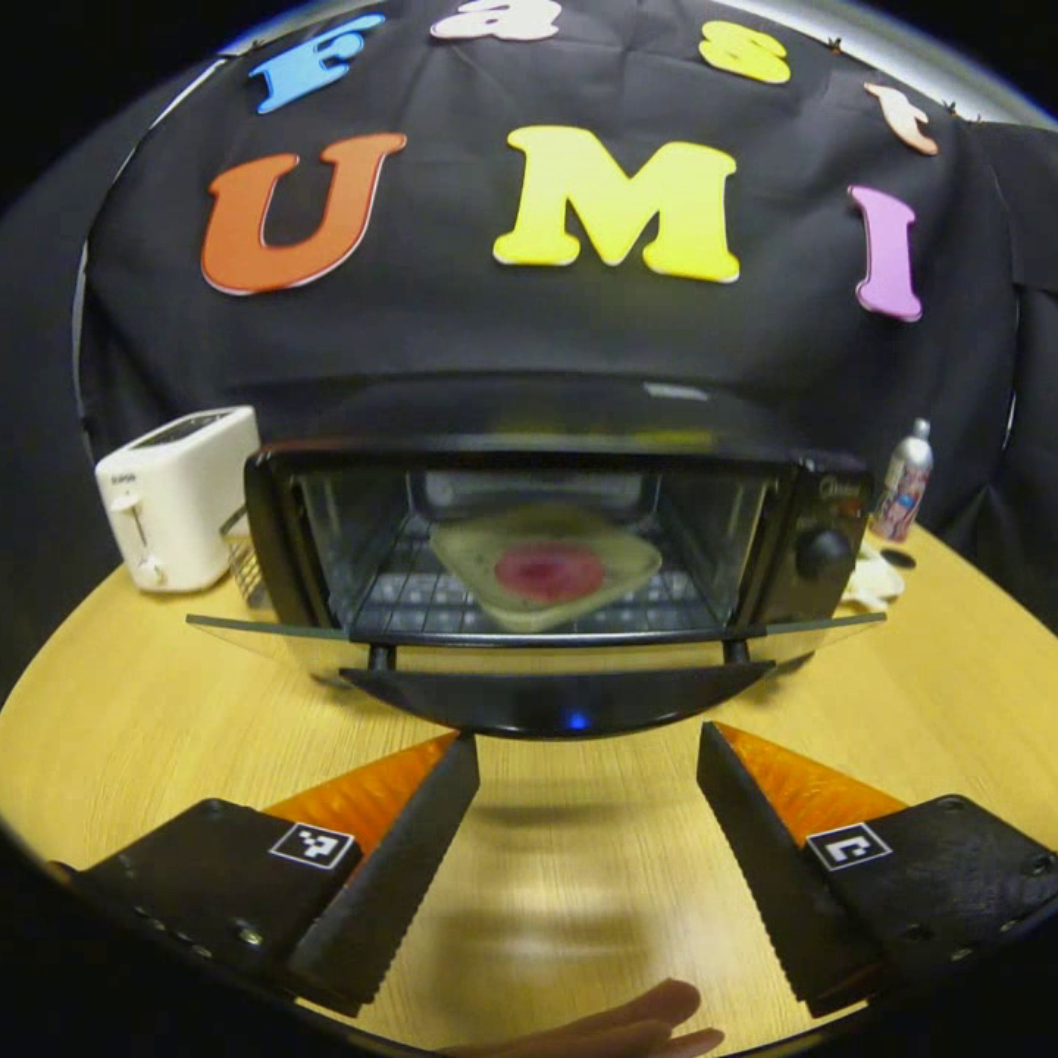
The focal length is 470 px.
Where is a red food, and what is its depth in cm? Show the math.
Location: (545, 570)
Edge pixels: (495, 573), (604, 573)
Apparent span = 604 − 495 = 109 px
Physical span ≈ 7.3 cm
Distance from the camera = focal length × physical span ÷ apparent span = 470 × 7.3 ÷ 109 = 31.5 cm
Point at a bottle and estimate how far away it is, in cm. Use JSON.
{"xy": [911, 465], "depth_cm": 47.4}
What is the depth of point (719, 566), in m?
0.280
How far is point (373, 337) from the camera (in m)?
0.495
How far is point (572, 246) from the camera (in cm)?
48.9
